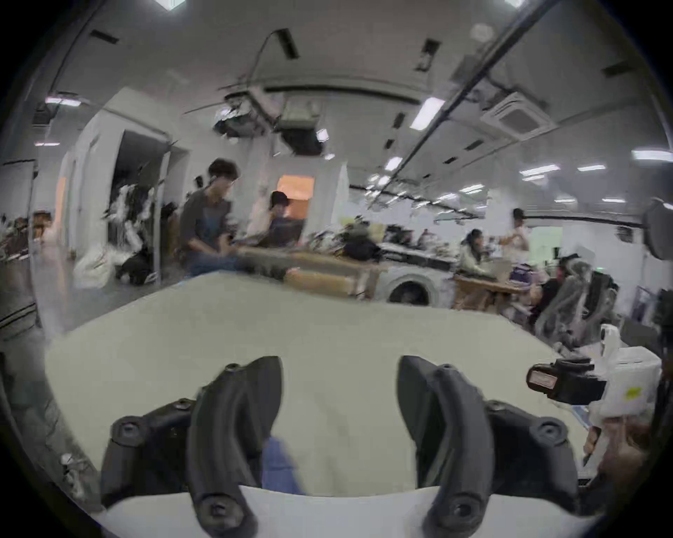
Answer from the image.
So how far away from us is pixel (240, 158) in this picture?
Approx. 200.1 inches.
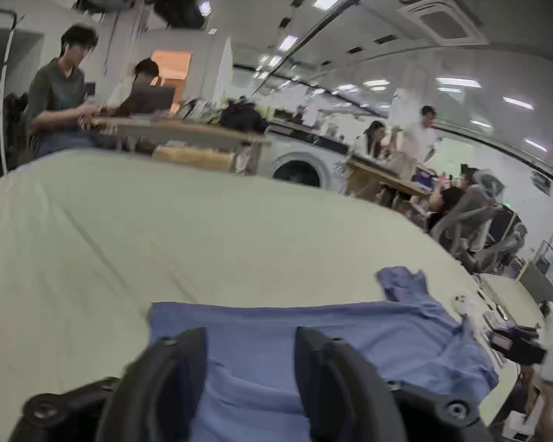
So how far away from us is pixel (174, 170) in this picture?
Approx. 30.8 inches.
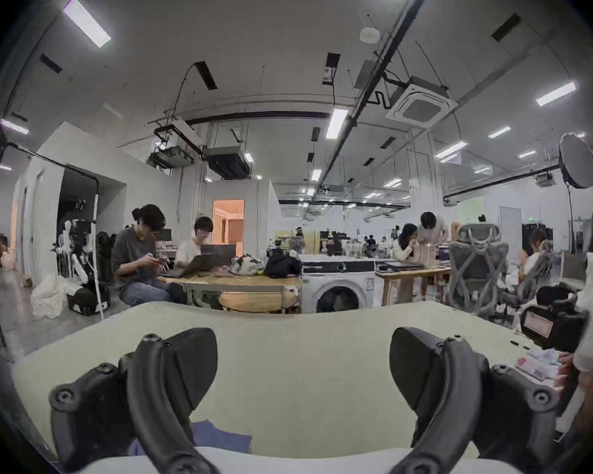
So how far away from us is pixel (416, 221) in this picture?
Approx. 238.2 inches.
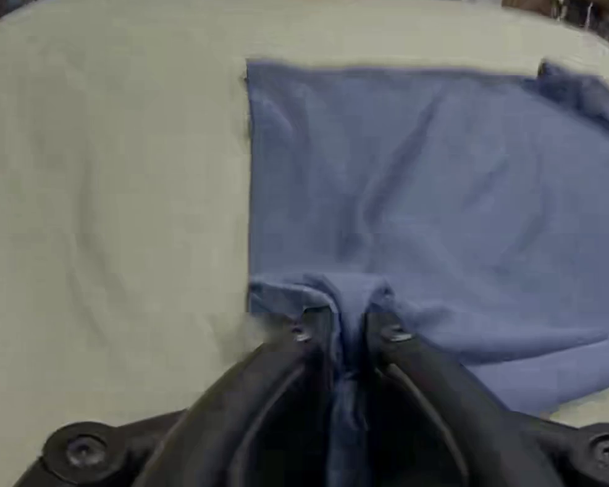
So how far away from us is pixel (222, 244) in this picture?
Approx. 9.7 inches.
